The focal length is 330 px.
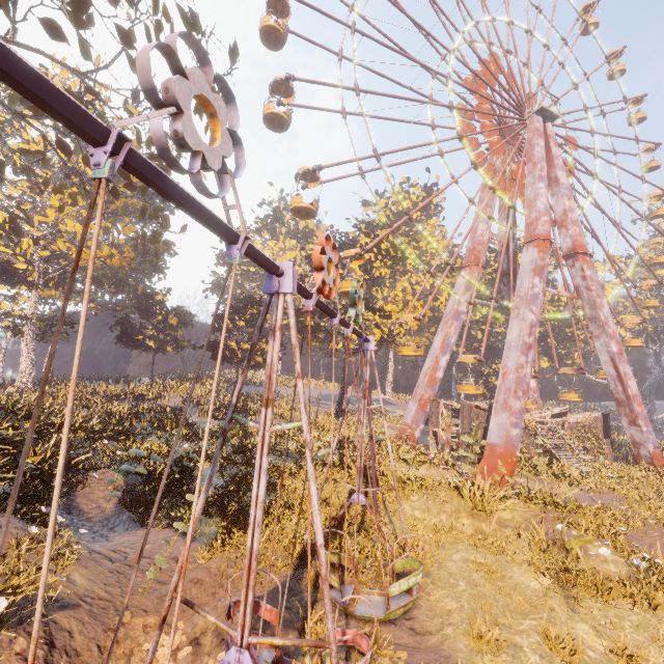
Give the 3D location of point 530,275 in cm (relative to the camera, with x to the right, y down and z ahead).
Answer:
(1291, -368, 2158)

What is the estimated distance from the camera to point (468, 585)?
821 centimetres

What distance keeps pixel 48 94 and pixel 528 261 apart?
25.5m

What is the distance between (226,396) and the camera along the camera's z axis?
37.8 metres

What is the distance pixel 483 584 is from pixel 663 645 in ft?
10.7

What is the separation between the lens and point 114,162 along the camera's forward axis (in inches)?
79.6

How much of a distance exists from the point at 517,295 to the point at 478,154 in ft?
44.8

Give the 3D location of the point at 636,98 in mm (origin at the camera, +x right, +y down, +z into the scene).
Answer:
(32388, -24884, 35312)

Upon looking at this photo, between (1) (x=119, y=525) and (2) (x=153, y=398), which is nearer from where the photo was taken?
(1) (x=119, y=525)

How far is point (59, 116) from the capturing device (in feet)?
5.83

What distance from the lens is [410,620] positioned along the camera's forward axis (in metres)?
7.36

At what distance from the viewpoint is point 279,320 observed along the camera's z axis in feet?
13.8

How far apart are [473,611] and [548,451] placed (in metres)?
19.8

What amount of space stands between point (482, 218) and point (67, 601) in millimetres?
32249

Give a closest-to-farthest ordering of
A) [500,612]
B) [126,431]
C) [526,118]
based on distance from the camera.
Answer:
[500,612]
[126,431]
[526,118]

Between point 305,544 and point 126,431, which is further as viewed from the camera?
point 126,431

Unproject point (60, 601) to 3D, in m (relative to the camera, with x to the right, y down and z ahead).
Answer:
(-5.05, 5.01, 6.18)

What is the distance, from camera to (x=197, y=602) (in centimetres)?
766

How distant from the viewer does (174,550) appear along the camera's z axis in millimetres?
10000

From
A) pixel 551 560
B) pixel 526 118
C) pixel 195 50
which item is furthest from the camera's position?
pixel 526 118

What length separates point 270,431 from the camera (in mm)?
4012

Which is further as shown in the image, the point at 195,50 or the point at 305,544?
the point at 305,544

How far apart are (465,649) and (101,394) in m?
37.8
